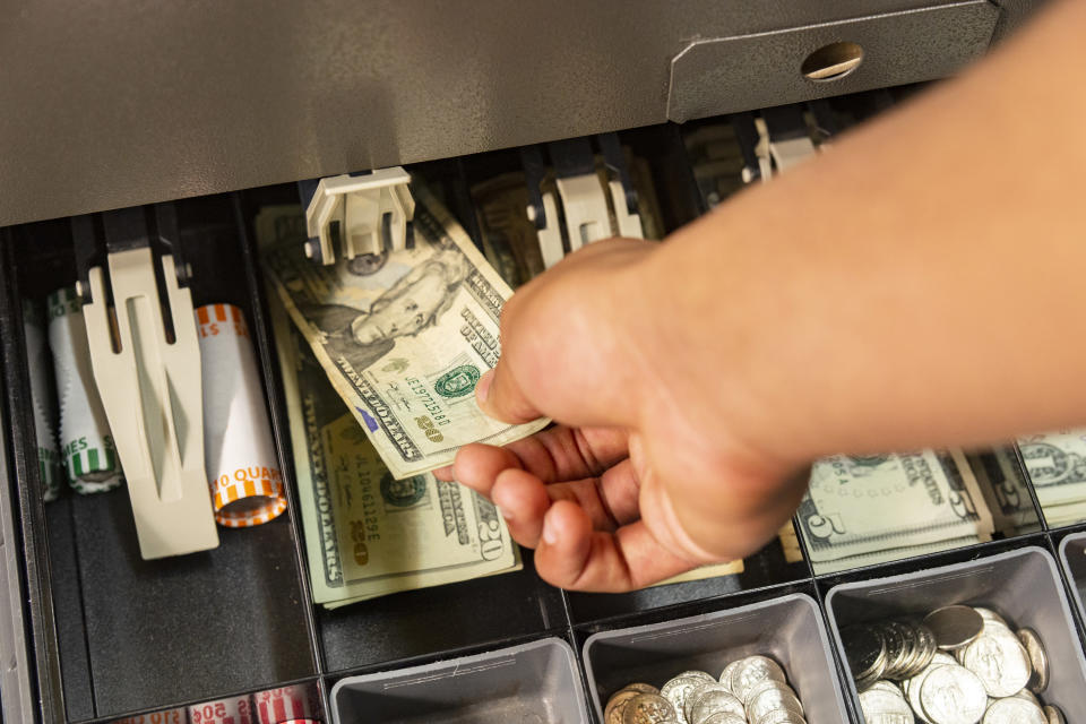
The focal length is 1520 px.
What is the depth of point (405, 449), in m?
0.497
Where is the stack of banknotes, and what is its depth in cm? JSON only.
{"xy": [395, 406], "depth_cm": 50.3}
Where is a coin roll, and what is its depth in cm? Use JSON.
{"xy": [236, 422], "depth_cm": 50.4}
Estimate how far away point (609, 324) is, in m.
0.373
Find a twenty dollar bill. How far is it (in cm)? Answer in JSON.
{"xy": [373, 502], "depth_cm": 52.2}
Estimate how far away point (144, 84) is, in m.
0.404
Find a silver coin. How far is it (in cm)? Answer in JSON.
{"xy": [998, 661], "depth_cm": 50.9}
